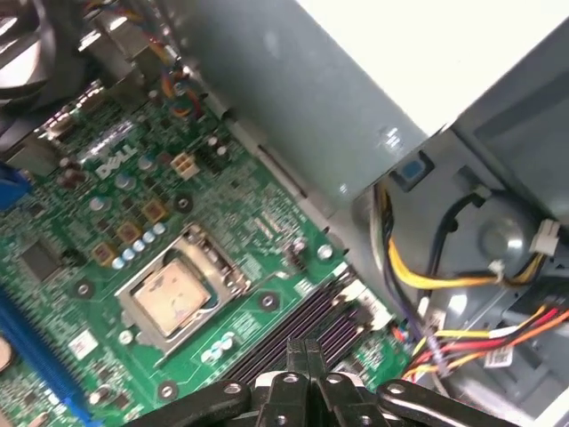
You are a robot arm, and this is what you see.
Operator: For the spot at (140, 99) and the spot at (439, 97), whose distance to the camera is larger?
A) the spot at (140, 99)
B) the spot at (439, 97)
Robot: A
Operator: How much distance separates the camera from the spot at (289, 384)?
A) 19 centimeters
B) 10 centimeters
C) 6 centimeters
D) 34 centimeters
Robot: B
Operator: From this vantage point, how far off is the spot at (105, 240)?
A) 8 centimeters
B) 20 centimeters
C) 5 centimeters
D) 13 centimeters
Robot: B
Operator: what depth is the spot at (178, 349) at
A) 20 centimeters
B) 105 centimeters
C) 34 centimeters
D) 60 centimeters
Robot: A
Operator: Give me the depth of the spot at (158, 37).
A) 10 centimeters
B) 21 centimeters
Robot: B
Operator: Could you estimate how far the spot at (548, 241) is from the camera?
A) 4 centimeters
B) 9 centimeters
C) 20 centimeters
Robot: C
